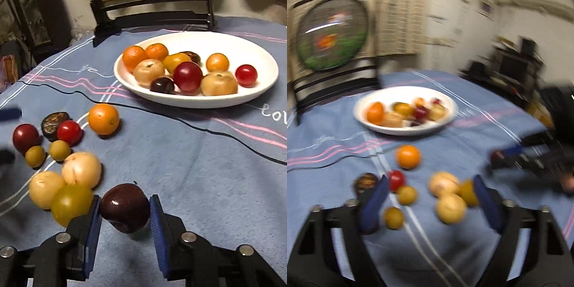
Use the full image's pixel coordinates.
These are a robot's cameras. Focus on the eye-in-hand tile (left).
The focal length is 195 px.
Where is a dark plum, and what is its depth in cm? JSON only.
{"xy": [125, 212], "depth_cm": 10.5}
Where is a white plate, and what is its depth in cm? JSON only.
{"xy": [260, 89], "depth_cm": 16.8}
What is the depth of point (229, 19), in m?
0.43
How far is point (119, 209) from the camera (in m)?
0.10
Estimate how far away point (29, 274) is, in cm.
6.1
